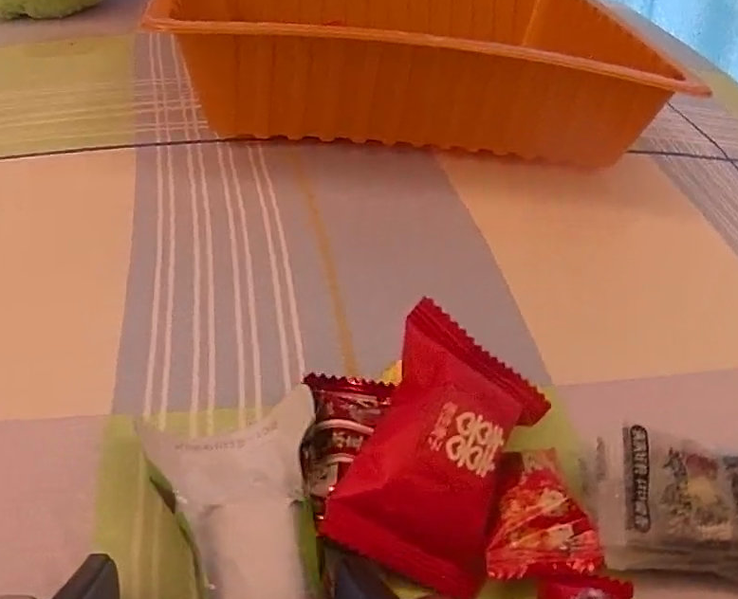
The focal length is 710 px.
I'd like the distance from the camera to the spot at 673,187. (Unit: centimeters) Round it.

about 37 centimeters

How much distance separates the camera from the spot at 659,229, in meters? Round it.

about 0.33 meters

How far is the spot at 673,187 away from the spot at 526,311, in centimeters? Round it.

about 17 centimeters

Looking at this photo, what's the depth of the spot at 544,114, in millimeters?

about 328 millimeters

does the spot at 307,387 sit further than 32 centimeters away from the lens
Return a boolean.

false

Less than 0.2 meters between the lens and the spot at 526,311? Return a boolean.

false

